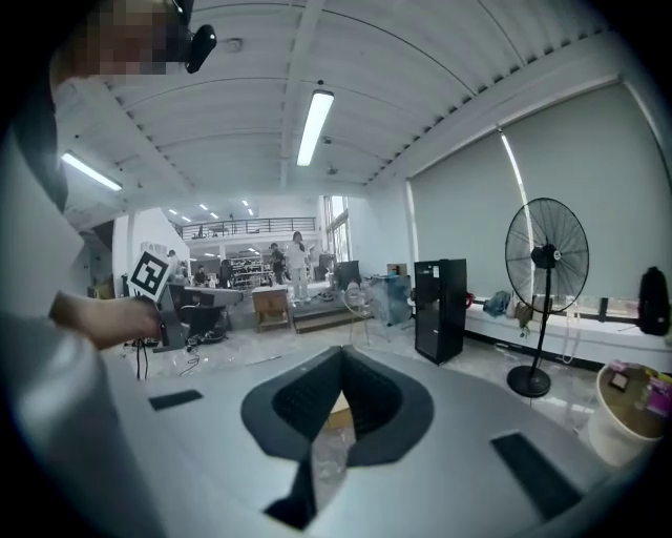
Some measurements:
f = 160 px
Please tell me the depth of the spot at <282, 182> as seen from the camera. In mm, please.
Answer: About 2755 mm.
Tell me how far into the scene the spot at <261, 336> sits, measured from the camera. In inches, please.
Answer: About 95.7 in.
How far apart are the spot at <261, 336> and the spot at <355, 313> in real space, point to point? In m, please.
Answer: About 1.742 m.
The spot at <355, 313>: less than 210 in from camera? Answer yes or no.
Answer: Yes.
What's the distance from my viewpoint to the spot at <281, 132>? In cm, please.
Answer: About 161.3 cm.
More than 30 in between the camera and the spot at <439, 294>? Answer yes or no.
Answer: Yes.
